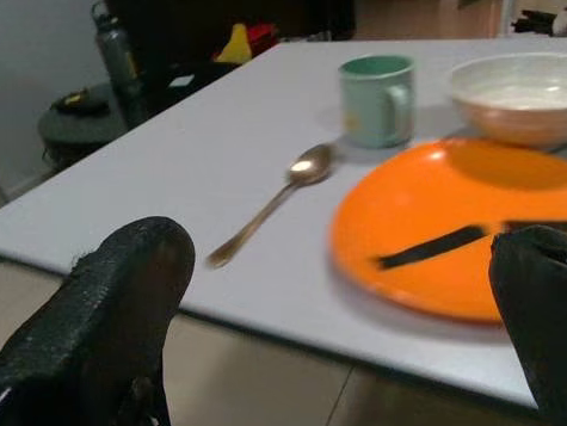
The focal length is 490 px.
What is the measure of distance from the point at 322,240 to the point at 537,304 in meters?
0.314

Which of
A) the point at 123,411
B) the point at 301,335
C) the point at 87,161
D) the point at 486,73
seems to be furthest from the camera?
the point at 87,161

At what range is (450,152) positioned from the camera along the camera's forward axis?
0.454 meters

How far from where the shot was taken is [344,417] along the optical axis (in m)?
0.953

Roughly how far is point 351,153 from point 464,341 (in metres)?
0.271

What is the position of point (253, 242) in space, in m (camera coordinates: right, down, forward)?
(-0.025, 0.025, 0.414)

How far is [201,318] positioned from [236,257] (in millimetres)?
63

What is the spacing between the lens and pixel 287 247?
0.399 metres

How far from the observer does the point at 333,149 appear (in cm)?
50.4

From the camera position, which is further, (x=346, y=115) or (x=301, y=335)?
(x=346, y=115)

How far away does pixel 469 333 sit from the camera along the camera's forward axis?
0.294 metres

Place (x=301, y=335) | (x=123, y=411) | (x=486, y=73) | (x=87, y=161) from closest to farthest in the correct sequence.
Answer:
(x=123, y=411)
(x=301, y=335)
(x=486, y=73)
(x=87, y=161)

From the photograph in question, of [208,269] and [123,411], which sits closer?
[123,411]

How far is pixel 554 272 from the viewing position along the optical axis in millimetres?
78

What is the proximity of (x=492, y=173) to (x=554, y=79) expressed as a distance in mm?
153

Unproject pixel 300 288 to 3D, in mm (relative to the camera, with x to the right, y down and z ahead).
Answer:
(13, 55, 357)

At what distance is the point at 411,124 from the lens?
51.0 cm

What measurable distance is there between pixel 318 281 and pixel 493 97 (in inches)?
11.56

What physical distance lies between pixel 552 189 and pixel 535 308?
1.153ft

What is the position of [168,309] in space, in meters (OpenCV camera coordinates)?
(-0.021, 0.018, 0.091)

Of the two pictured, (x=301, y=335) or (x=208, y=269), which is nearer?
(x=301, y=335)

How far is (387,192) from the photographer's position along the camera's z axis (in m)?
0.426

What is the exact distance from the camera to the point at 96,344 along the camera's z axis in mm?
64
